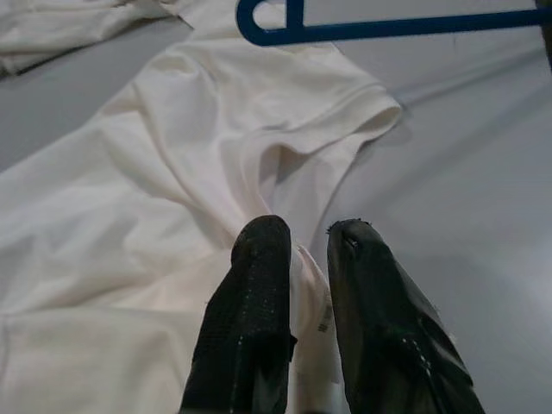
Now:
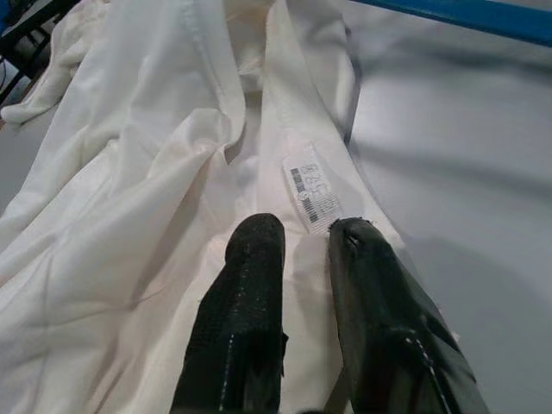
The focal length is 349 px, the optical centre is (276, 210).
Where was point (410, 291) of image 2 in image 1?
on the gripper
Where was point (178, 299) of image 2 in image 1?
[121, 253]
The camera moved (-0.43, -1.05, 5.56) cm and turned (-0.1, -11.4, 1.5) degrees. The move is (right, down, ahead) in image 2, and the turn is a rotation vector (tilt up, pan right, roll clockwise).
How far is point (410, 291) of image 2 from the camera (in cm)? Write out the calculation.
Match in image 1: it moves with the camera, so can't triangulate
Estimated depth ≈ 6.7 cm
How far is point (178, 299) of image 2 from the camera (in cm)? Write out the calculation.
Match in image 1: (121, 253)
Lens distortion: small
Without the rotation = (121, 253) rotated by (0.1, 11.4, -1.5) degrees = (199, 253)
Parallax in y = 253 - 299 = -46 px
Pixels from centre = 253 - 210 = 43 px
Depth = (focal length * move down - pixels from centre * move ahead) / parallax = (349 * (-1.05) - 43 * 5.56) / (-46) = (-366.45 - 239.08) / (-46) = -605.53 / (-46) = 13.2 cm
